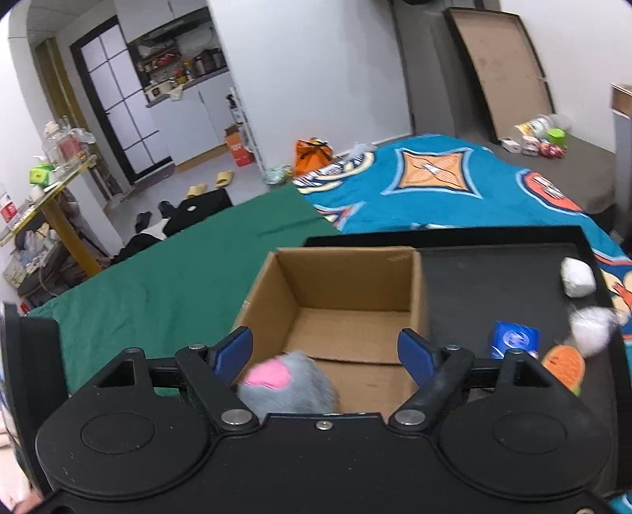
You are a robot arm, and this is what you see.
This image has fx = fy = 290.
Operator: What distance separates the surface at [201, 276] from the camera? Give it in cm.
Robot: 46.3 cm.
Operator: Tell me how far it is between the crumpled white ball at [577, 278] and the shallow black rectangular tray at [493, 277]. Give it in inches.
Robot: 4.2 in.
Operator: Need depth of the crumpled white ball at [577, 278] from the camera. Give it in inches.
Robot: 9.1 in.
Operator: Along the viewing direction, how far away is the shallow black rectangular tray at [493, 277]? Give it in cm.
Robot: 30.2 cm.
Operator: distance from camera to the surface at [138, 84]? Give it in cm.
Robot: 201.0 cm.
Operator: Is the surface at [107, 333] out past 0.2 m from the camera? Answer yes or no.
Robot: Yes.
